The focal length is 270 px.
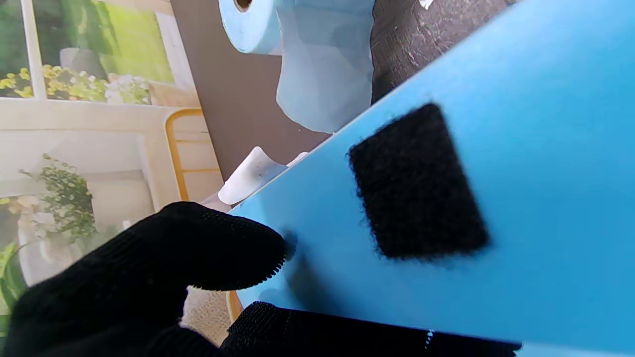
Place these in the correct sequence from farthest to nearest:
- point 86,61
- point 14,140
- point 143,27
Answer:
point 143,27 → point 86,61 → point 14,140

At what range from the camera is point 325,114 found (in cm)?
16.5

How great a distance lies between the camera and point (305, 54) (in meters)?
0.137

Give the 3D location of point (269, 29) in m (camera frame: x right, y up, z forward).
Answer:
(-0.021, 0.081, 0.138)

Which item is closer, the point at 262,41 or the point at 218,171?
the point at 262,41

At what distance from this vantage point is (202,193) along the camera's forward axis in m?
0.429

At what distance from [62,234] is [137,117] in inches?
7.57

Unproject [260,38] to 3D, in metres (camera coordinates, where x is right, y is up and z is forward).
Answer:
(-0.026, 0.080, 0.144)

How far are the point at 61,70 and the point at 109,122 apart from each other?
0.314 feet

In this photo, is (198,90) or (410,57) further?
(198,90)

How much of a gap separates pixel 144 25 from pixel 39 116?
25.3 centimetres

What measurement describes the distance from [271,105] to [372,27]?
136mm

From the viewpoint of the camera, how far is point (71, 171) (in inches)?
13.11

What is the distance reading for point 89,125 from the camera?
36.6 centimetres

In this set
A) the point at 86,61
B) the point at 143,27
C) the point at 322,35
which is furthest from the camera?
the point at 143,27

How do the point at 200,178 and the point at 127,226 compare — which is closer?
the point at 127,226

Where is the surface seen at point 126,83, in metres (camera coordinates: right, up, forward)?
(-0.286, 0.166, 0.420)

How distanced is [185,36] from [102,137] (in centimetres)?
23.3

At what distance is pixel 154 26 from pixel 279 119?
0.415m

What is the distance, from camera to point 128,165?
37.7cm

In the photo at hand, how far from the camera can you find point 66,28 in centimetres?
40.4

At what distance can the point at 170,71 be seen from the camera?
0.476 meters

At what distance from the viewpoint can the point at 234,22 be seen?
0.160 m
